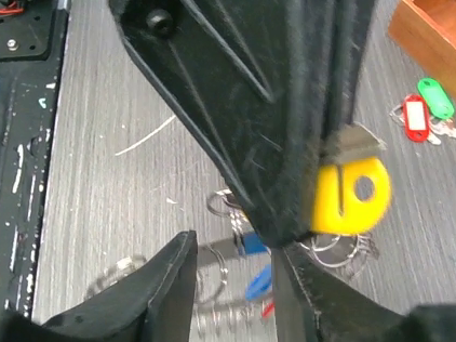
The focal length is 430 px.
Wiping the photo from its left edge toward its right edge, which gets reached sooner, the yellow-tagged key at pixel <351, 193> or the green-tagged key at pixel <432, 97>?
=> The yellow-tagged key.
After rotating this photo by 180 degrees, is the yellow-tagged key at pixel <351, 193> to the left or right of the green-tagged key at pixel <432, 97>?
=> Right.
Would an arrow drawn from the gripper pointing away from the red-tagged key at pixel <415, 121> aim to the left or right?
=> Left.
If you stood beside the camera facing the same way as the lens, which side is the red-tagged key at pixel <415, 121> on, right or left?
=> Right.
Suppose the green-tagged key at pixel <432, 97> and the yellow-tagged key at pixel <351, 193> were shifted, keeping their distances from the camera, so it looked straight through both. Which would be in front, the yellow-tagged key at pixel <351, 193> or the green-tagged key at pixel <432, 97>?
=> The yellow-tagged key.
